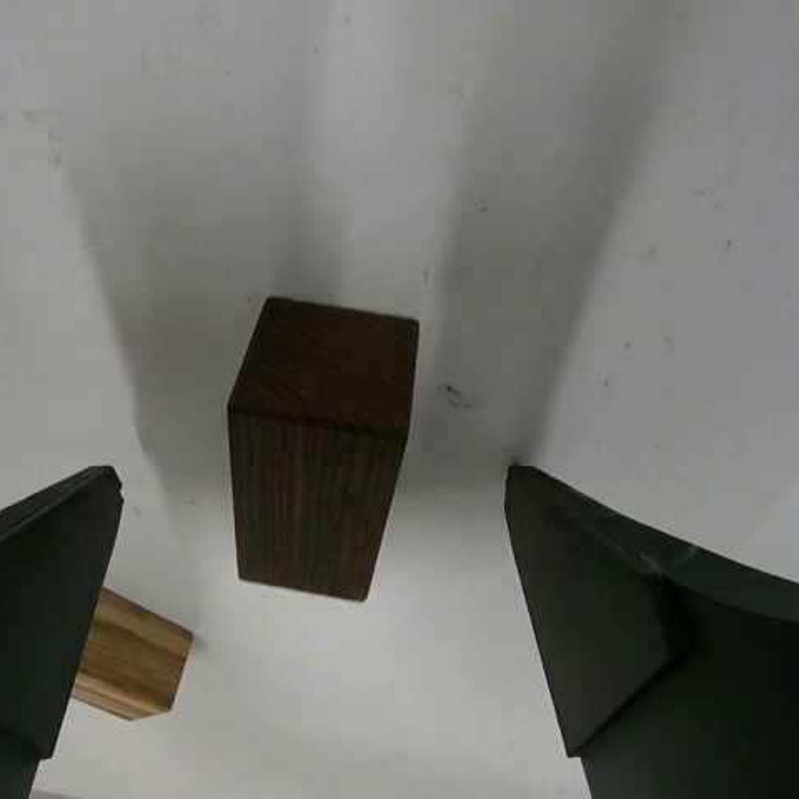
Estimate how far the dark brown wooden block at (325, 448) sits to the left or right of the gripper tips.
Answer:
Right 0.5 cm.
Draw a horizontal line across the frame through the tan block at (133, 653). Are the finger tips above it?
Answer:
Yes.
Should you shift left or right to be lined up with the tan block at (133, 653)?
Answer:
Left.
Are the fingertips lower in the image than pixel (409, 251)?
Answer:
Yes.
